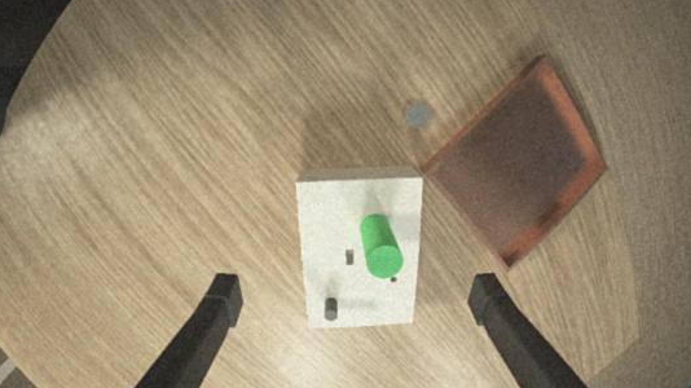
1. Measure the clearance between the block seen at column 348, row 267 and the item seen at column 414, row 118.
3 centimetres
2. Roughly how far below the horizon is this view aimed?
73°
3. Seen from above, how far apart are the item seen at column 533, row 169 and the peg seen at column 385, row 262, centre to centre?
13 centimetres
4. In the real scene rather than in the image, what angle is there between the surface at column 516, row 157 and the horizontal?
0°
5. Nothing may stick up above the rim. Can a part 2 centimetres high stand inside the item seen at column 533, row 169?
no
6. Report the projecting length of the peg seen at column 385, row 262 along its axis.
5 centimetres
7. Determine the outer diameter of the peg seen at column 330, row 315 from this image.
1 centimetre
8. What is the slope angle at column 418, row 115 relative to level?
0°
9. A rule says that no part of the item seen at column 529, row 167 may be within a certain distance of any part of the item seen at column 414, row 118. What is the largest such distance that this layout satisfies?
2 centimetres
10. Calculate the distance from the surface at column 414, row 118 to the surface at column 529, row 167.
11 centimetres
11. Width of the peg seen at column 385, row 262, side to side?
2 centimetres
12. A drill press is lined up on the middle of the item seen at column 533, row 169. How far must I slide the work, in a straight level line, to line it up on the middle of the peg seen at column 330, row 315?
19 centimetres
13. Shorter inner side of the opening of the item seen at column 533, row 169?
11 centimetres
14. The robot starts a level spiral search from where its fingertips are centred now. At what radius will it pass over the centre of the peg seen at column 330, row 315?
6 centimetres
